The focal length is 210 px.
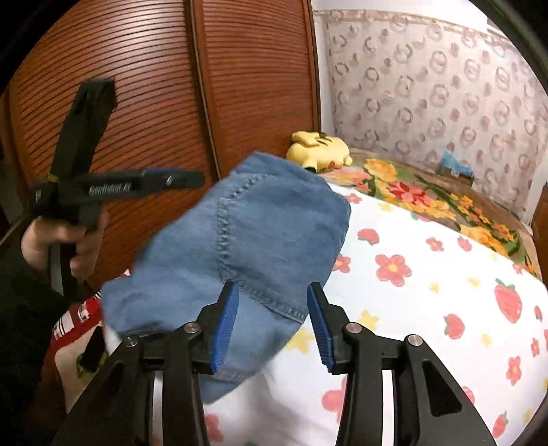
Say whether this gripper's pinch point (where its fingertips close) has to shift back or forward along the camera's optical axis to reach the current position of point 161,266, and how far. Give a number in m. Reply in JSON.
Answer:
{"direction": "forward", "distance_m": 0.041}

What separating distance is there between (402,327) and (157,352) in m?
0.29

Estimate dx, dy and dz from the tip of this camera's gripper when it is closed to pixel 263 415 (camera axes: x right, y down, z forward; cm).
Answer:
(-1.0, 16.3, 5.8)

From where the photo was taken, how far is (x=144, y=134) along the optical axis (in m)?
0.52

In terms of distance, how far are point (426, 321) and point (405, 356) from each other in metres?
0.25

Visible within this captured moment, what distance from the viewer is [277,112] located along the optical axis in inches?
34.86

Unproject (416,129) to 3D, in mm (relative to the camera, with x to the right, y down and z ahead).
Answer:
(1279, -932, 1471)

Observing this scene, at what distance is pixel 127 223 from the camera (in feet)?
1.91

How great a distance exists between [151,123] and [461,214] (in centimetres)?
136.0

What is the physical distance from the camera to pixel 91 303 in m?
0.53

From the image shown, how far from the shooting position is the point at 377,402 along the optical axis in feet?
0.15

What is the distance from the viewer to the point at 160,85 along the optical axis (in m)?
0.48

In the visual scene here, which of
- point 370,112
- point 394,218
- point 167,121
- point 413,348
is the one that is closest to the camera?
point 413,348

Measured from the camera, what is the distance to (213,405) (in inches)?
7.79

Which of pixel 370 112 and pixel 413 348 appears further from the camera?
pixel 370 112

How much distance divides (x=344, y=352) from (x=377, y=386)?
0.02 metres

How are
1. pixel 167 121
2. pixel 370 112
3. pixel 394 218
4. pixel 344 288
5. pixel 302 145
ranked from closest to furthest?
pixel 344 288 < pixel 394 218 < pixel 167 121 < pixel 302 145 < pixel 370 112

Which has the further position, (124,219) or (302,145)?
(302,145)

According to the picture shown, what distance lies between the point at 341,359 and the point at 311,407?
0.19m

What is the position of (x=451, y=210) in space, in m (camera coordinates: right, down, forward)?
(0.900, -0.126, 0.830)

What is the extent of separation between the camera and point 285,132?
979 mm

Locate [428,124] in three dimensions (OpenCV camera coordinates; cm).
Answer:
(135.6, -96.0, 136.2)

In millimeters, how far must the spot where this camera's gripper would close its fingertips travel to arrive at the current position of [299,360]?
159

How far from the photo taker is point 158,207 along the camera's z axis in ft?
2.16

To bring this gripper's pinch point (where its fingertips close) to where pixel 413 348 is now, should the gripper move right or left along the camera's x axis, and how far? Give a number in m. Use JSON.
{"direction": "right", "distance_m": 0.053}

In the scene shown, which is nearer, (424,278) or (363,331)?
(363,331)
